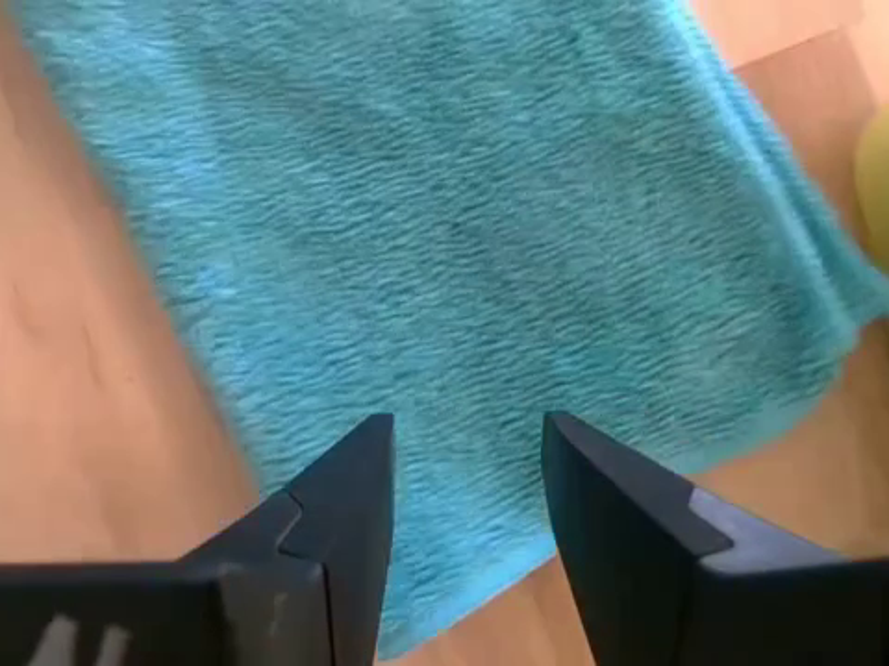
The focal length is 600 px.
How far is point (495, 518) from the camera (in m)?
0.14
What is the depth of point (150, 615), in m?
0.04
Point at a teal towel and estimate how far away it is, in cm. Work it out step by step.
Position in the image: (478, 215)
Endpoints: (187, 341), (705, 38)
Size in pixels = √((705 - 187)² + (341 - 38)²) = 600 px
Real size ≈ 14.8 cm
Depth = focal length × real size / size in pixels = 600 × 14.8 / 600 = 14.8 cm
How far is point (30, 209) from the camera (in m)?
0.15
